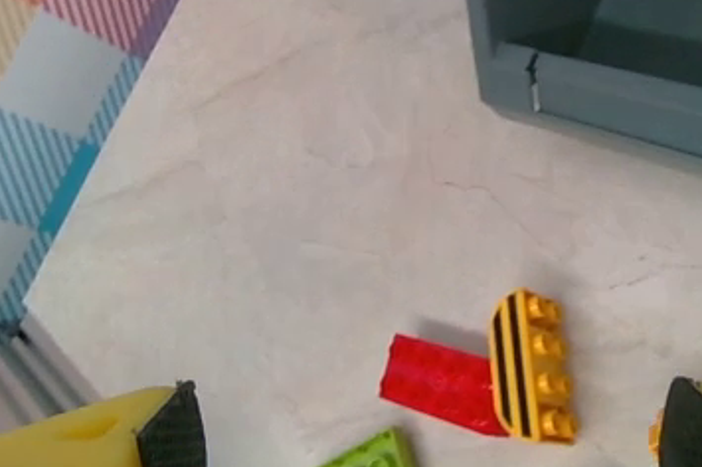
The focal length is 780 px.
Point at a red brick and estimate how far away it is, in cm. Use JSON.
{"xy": [445, 382], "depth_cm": 35.2}
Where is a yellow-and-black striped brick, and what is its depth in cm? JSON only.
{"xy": [530, 369], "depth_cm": 31.8}
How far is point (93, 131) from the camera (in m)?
0.690
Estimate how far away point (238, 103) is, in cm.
54.9
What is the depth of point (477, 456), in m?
0.352
